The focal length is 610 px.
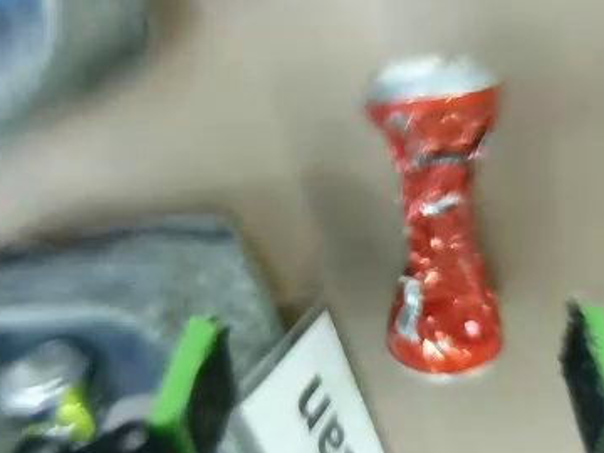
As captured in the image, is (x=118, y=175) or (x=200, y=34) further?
(x=118, y=175)

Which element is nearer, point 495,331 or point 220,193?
point 495,331

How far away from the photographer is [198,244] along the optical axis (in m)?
0.267

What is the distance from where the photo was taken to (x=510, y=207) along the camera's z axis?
0.258m

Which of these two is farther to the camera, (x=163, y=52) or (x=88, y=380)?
(x=88, y=380)

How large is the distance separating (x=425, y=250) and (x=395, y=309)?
0.110ft

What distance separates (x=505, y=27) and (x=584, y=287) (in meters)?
0.128

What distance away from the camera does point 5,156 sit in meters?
0.302

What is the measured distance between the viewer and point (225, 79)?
0.261 meters

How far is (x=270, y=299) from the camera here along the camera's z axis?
302mm

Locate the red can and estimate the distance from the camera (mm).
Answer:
(437, 215), 217 mm

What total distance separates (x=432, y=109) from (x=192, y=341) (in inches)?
4.40

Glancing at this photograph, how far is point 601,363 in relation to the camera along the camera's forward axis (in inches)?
4.28

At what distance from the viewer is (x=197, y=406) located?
120 millimetres

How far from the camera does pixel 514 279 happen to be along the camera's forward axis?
272 mm

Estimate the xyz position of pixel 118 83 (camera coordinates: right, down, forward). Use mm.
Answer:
(-87, -65, 272)

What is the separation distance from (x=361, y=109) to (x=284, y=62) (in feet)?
0.126

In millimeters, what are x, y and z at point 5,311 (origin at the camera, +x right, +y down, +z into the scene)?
(-122, 36, 231)
